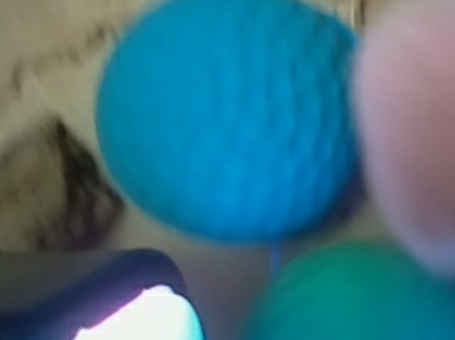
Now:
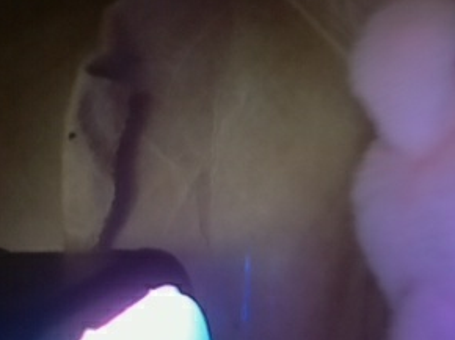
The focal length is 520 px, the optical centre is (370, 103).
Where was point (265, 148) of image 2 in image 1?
out of view
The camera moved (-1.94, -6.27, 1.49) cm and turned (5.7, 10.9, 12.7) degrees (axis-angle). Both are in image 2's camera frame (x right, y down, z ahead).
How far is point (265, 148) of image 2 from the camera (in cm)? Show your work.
In image 1: out of view, so can't triangulate
Estimated depth ≈ 8.8 cm
